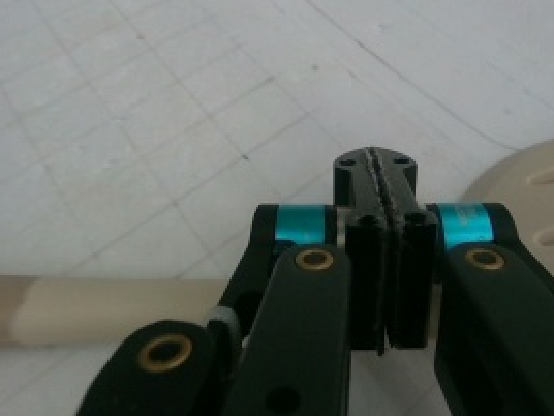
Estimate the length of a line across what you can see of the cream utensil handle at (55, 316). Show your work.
Actual span ≈ 1.4 cm
Opposite edges: (55, 278), (55, 342)
Span in pixels = 342 - 278 = 64 px
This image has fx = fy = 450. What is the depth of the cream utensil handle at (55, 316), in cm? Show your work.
Depth = focal length × actual span / span in pixels = 450 × 1.4 / 64 = 9.8 cm
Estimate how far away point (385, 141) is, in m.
0.134
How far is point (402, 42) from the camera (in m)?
0.155
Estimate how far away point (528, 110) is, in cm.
13.9
